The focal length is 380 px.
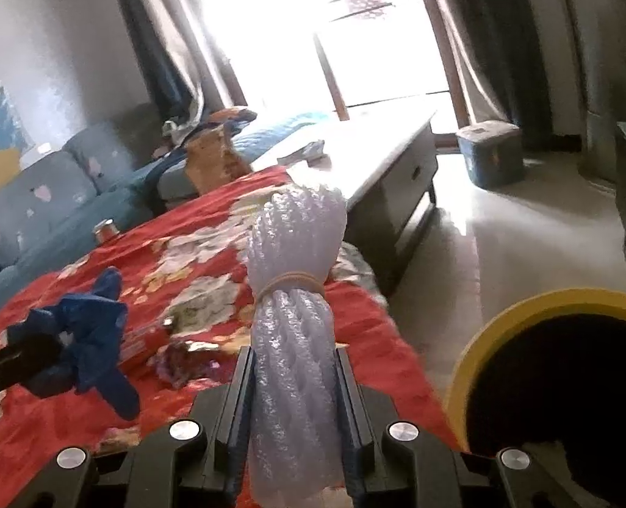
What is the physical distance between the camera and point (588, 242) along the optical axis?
1.068 m

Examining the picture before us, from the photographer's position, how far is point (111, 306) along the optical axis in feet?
0.569

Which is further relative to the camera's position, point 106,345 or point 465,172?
point 465,172

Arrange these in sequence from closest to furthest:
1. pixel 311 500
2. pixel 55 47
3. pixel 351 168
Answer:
pixel 311 500 < pixel 351 168 < pixel 55 47

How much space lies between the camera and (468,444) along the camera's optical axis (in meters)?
0.256

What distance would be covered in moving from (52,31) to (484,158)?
344.8 cm

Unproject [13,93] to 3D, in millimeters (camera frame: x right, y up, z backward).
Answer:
(-2367, 1330, -2070)

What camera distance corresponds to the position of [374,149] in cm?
121.3

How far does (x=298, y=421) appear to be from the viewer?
9.3 centimetres

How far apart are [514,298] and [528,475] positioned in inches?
44.28

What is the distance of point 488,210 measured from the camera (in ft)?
4.776

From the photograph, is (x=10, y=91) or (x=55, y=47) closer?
(x=10, y=91)

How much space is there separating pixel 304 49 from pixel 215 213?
2076mm

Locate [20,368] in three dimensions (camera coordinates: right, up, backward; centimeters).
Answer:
(-14.0, -5.4, -13.3)

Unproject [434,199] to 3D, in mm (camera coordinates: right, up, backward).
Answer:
(541, 242, -1596)

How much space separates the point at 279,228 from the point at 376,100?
2420 mm

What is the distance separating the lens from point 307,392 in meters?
0.097

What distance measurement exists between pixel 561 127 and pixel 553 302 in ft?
5.806

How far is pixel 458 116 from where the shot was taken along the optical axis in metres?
2.027

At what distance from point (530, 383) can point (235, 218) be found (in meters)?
0.509

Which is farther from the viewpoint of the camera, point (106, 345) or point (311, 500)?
point (106, 345)

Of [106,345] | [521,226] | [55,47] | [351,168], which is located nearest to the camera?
[106,345]

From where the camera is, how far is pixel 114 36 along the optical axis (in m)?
2.633
